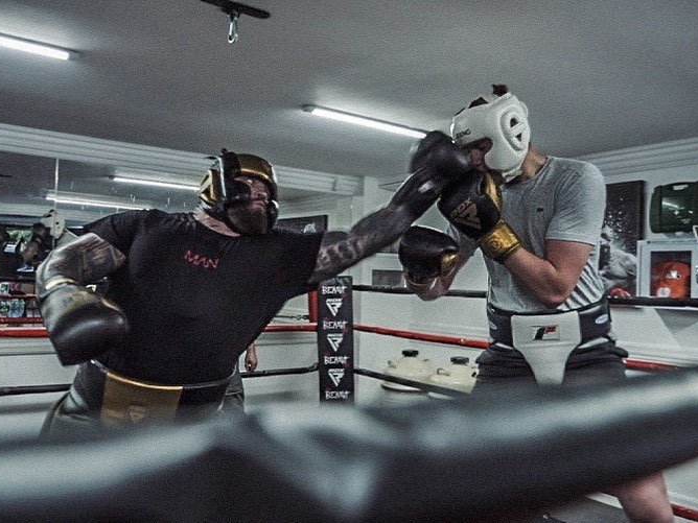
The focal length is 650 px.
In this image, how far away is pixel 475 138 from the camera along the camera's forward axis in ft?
5.30

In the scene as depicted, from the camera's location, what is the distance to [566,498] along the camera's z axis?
23 cm

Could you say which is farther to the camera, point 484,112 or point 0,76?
point 0,76

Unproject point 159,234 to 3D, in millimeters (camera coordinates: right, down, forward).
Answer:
(-466, -67, 1597)

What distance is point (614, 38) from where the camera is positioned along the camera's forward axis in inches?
124

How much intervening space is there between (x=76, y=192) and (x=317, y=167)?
95.6 inches

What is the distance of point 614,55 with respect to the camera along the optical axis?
337 centimetres

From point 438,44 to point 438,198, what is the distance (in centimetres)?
193

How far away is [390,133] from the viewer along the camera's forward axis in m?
5.24

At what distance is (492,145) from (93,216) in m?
5.27

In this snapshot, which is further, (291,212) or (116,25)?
(291,212)

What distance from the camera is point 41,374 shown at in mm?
3359

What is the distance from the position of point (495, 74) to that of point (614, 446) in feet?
12.5

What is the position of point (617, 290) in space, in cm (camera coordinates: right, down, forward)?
(222, 24, 535)

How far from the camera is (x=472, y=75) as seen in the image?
3830 millimetres

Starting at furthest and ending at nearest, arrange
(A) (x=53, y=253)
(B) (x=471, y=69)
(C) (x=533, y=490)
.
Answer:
(B) (x=471, y=69) → (A) (x=53, y=253) → (C) (x=533, y=490)

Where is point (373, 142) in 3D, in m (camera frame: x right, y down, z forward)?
(0.21, -1.03, 5.62)

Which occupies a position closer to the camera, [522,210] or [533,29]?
[522,210]

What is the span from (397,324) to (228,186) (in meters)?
6.03

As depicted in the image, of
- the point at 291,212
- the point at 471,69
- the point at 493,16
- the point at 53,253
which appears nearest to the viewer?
the point at 53,253

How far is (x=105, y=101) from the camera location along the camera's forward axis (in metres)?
4.53

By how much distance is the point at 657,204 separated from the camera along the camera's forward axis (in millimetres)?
5049

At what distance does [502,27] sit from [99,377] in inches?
97.6
